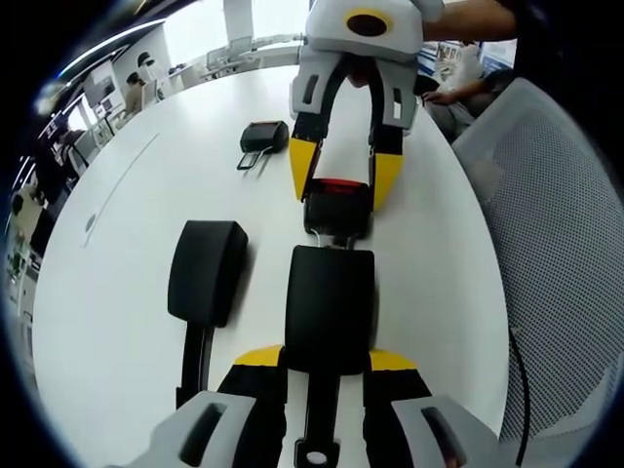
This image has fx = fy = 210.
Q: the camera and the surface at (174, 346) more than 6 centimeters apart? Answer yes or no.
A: Yes
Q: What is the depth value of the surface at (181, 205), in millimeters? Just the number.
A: 183
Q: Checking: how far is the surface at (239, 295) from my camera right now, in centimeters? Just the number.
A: 14.1
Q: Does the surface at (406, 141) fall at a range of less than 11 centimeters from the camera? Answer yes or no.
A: No
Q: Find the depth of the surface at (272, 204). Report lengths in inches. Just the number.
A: 7.1
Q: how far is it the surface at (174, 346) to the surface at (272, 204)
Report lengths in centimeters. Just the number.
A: 15.1
